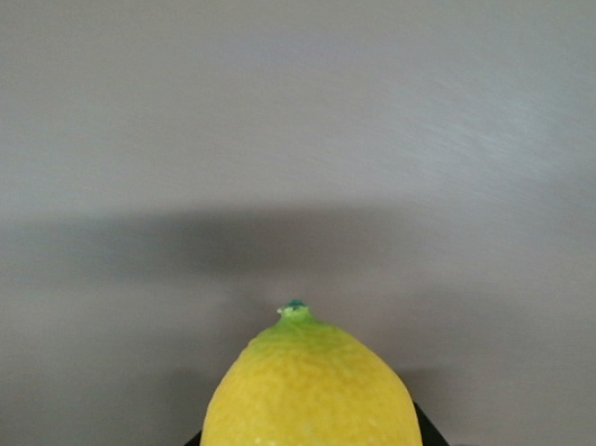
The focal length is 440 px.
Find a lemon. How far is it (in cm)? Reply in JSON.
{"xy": [312, 434], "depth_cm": 9.6}
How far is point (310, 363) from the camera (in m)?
0.11
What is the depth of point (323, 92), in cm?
17.6
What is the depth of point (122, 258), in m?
0.19
